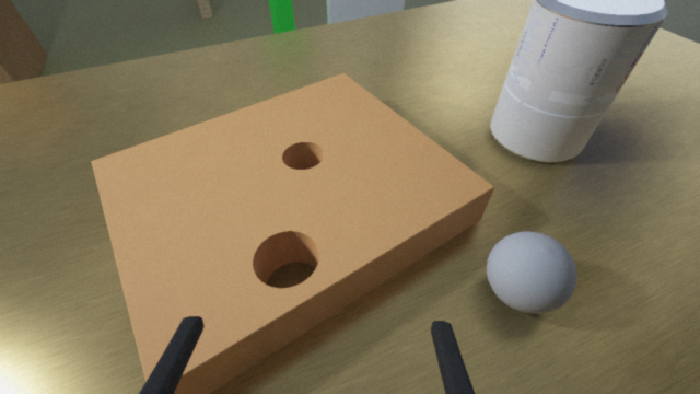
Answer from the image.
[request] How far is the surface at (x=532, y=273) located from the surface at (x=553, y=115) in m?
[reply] 0.130 m
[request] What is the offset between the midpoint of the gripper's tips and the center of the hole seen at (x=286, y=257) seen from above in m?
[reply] 0.057 m
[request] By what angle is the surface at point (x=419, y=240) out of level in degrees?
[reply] 89 deg
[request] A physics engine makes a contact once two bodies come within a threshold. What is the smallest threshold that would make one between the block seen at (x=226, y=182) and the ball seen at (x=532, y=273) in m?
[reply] 0.026 m
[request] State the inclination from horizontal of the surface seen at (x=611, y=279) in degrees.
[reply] 0 deg
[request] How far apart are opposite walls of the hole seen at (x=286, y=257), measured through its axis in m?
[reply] 0.035 m
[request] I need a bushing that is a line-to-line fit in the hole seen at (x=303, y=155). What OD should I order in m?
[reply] 0.028 m
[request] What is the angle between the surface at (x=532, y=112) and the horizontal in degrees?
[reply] 90 deg
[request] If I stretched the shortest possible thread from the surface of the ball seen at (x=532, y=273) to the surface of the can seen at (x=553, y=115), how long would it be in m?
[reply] 0.096 m
